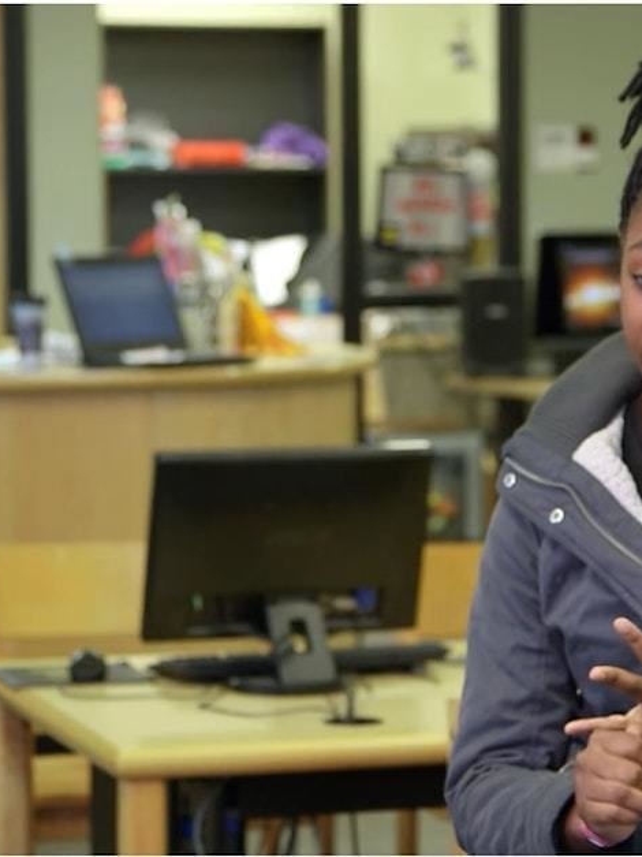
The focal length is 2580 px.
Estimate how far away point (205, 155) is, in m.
10.250
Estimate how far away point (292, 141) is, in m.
10.352
